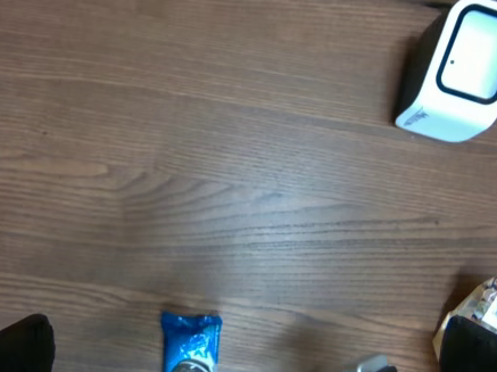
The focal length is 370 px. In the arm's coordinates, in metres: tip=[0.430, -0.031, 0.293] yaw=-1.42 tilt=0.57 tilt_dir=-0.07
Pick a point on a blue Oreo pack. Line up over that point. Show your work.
Blue Oreo pack: at (191, 333)
Going straight down, the gripper lands at: (201, 265)
Offset right in the picture ≈ -0.010 m
Offset up in the picture ≈ -0.065 m
Picture right, in the arm's axes = (cos(yaw), sin(yaw)) = (cos(-1.42), sin(-1.42)) = (0.150, -0.989)
Picture up, in the arm's axes = (-sin(yaw), cos(yaw)) = (0.989, 0.150)
Move = offset right × picture right + offset up × picture up = -0.010 × (0.150, -0.989) + (-0.065) × (0.989, 0.150) = (-0.066, 0.000) m
New position = tip + move = (0.430, -0.031) + (-0.066, 0.000) = (0.364, -0.031) m
Length of the move = √((-0.066)² + 0.000²) = 0.066 m
Lined up already (within 0.02 m)? 0.066 ≥ 0.02, so no
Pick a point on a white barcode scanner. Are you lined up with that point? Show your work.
White barcode scanner: at (466, 56)
Going straight down, the gripper lands at: (201, 265)
Offset right in the picture ≈ 0.253 m
Offset up in the picture ≈ 0.209 m
Picture right, in the arm's axes = (cos(yaw), sin(yaw)) = (cos(-1.42), sin(-1.42)) = (0.150, -0.989)
Picture up, in the arm's axes = (-sin(yaw), cos(yaw)) = (0.989, 0.150)
Move = offset right × picture right + offset up × picture up = 0.253 × (0.150, -0.989) + 0.209 × (0.989, 0.150) = (0.245, -0.219) m
New position = tip + move = (0.430, -0.031) + (0.245, -0.219) = (0.675, -0.250) m
Length of the move = √(0.245² + (-0.219)²) = 0.329 m
Lined up (within 0.02 m)? 0.329 ≥ 0.02, so no
